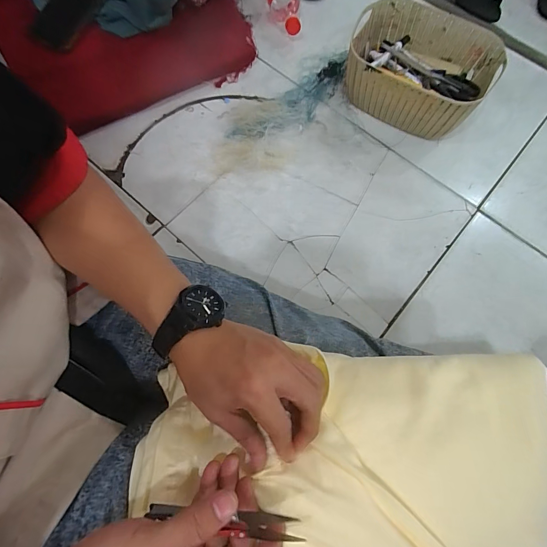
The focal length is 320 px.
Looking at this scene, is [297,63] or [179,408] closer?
[179,408]

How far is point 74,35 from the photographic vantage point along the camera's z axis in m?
0.57

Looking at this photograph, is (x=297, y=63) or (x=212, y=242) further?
(x=297, y=63)

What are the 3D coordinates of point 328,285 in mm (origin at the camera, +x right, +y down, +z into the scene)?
(96, 20, 553)

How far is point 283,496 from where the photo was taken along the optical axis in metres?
0.26

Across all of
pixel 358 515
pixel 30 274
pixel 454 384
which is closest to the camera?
pixel 358 515

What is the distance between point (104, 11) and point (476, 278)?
78.6 cm

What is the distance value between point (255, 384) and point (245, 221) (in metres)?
0.39

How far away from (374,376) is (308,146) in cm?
45.5

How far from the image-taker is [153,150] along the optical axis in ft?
2.04

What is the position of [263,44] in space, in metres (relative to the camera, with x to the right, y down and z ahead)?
(-0.021, -0.511, 0.711)

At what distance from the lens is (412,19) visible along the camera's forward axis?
1.963ft

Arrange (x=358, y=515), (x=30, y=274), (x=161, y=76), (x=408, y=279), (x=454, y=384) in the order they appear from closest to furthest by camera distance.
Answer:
(x=358, y=515), (x=30, y=274), (x=454, y=384), (x=408, y=279), (x=161, y=76)

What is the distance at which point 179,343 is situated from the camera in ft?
0.89

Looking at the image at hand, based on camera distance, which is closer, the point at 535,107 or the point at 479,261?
the point at 479,261

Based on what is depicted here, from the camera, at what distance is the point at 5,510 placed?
10.92 inches

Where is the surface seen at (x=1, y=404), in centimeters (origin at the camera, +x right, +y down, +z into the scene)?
(-18.6, 8.9, 23.0)

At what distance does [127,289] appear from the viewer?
29.1cm

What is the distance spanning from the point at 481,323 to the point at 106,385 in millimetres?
539

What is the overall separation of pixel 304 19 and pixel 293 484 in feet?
2.85

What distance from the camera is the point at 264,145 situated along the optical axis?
60.1 cm

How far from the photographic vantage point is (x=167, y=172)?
1.993 feet

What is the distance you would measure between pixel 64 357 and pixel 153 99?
553 millimetres
